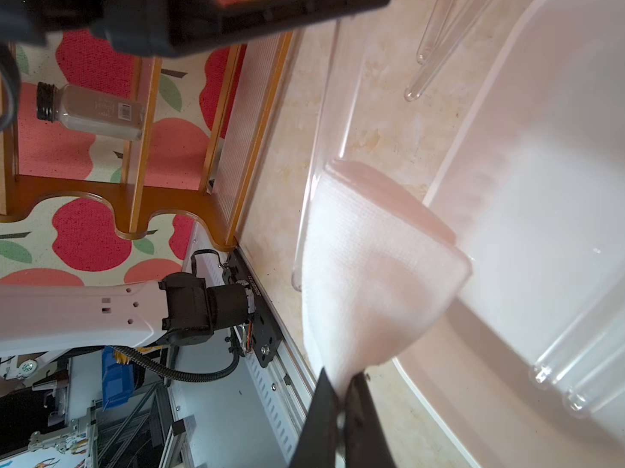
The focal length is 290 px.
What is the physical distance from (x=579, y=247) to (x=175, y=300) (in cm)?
43.1

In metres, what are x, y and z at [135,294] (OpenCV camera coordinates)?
(-0.218, 0.068, 0.383)

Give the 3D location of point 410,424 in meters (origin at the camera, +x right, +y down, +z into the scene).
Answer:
(0.090, 0.161, 0.264)

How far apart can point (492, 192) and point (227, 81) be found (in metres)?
0.513

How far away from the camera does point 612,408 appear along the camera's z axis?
155 millimetres

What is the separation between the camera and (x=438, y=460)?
243mm

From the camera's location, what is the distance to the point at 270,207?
1.492ft

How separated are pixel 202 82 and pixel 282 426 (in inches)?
22.49

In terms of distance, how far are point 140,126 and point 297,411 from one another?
42.4 centimetres

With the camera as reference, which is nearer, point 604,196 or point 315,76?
point 604,196

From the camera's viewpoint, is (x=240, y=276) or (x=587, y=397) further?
(x=240, y=276)

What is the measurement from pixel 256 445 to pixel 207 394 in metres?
0.213

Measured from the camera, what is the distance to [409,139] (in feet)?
0.851

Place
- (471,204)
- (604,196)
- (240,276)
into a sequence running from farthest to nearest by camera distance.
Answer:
(240,276) → (471,204) → (604,196)

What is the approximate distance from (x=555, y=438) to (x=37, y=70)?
2.360ft

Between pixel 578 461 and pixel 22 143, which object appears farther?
pixel 22 143

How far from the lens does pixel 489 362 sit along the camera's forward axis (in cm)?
20.5

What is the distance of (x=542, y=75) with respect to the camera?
0.577 ft

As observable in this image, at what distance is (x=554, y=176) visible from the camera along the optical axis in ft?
0.564

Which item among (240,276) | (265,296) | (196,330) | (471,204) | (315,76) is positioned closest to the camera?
(471,204)

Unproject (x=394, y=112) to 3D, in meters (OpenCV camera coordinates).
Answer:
(0.081, -0.112, 0.272)

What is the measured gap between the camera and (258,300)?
1.544 feet

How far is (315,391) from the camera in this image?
83 millimetres
